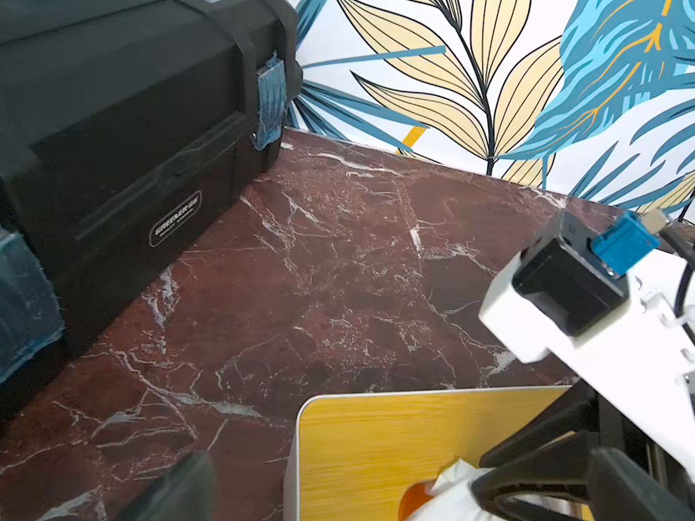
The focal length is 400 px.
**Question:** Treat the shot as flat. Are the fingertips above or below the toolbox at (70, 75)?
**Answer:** below

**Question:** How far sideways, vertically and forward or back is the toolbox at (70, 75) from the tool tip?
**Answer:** 17.1 centimeters left, 6.9 centimeters up, 15.7 centimeters forward

